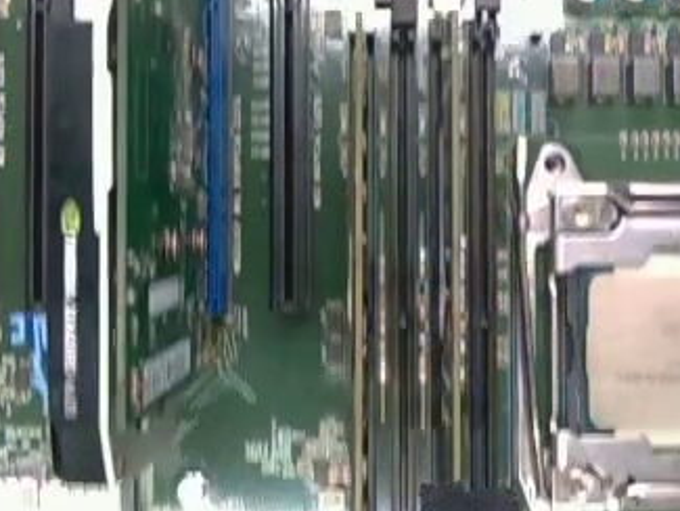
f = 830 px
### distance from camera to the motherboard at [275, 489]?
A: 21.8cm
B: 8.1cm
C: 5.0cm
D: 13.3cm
A

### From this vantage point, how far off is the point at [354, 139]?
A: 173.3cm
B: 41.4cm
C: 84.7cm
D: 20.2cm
D

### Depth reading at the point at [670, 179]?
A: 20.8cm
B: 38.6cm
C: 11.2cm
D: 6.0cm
A

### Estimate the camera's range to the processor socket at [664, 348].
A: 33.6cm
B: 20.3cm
B

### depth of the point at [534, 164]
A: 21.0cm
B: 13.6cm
A

